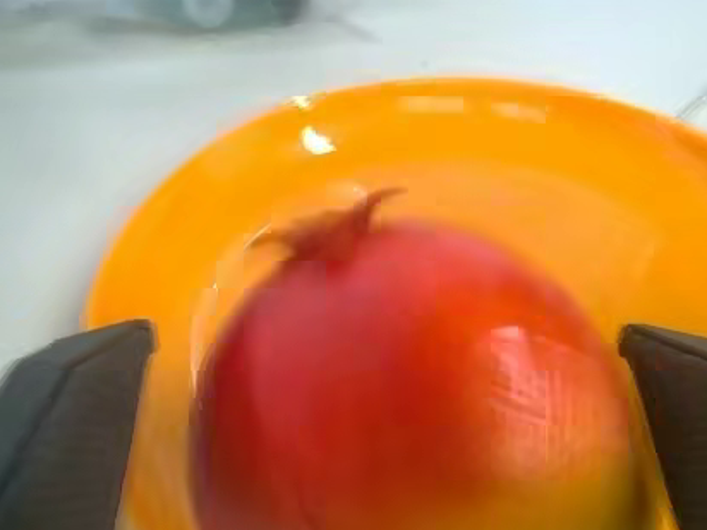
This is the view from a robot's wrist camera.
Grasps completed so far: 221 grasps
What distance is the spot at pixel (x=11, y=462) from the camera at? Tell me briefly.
Approximately 2.4 inches.
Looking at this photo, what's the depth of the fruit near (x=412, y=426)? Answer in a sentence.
It's about 3.1 inches away.
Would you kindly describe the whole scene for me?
A round red fruit with a small crown sits on a glossy orange plate, which rests on a pale surface. Dark gripper fingers reach in from the left and right edges. Part of a blurry greyish object is visible at the top.
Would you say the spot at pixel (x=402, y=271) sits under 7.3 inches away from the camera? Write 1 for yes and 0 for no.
1
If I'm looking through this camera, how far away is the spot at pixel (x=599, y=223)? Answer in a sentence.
That's 9.2 inches.
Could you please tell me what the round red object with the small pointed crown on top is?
It looks like a pomegranate.
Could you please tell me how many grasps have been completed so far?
221 grasps
